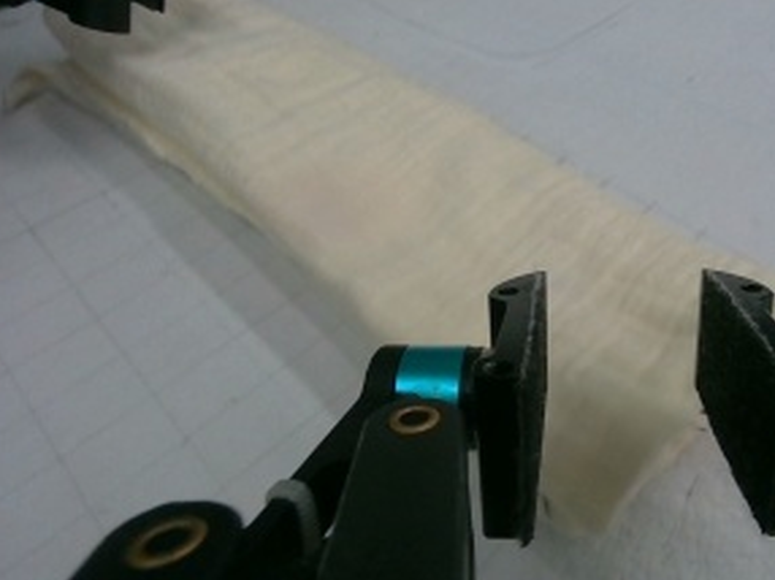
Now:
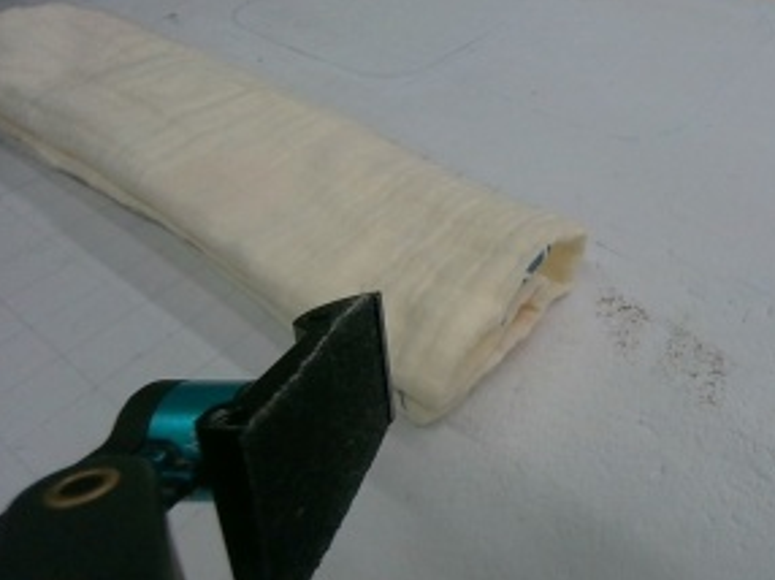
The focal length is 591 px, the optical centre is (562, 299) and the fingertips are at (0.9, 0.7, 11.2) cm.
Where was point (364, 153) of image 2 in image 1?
[498, 162]
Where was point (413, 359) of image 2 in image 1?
[571, 471]
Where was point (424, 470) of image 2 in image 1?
out of view
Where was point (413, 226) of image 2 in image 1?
[564, 276]
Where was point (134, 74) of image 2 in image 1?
[243, 52]
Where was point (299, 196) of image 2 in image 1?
[424, 222]
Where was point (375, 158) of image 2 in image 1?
[511, 171]
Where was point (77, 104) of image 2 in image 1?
[183, 85]
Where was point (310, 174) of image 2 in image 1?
[436, 192]
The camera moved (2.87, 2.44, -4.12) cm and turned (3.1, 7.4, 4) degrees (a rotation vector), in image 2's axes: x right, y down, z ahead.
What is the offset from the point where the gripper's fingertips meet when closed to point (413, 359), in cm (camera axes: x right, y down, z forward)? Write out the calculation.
Match in image 1: (571, 471)
Lens distortion: small
Without the rotation = (571, 471) rotated by (-3.1, -7.4, -4) degrees = (507, 509)
Disparity in y = 509 - 359 = 150 px
Pixels from centre = 509 - 299 = 210 px
Depth = (focal length × move down - pixels from centre × move ahead) / disparity = (591 × 2.44 - 210 × (-4.12)) / 150 = (1442.04 - (-865.2)) / 150 = 2307.24 / 150 = 15.4 cm
Right of the camera = (x - centre x) × depth / focal length = (413 - 562) × 15.4 / 591 = -3.9 cm
Down from the camera = (y - centre y) × depth / focal length = (359 - 299) × 15.4 / 591 = 1.6 cm
Offset = (right, down, depth) - fingertips = (-3.9, 1.6, 15.4) - (0.9, 0.7, 11.2) = (-4.8, 0.9, 4.2) cm
Between the fingers? no
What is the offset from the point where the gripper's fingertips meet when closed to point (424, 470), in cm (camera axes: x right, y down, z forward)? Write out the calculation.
Match in image 1: out of view, so can't triangulate
Estimated depth ≈ 16.0 cm
Right of the camera = (x - centre x) × depth / focal length = (424 - 562) × 16.0 / 591 = -3.7 cm
Down from the camera = (y - centre y) × depth / focal length = (470 - 299) × 16.0 / 591 = 4.6 cm
Offset = (right, down, depth) - fingertips = (-3.7, 4.6, 16.0) - (0.9, 0.7, 11.2) = (-4.6, 3.9, 4.8) cm
Between the fingers? no
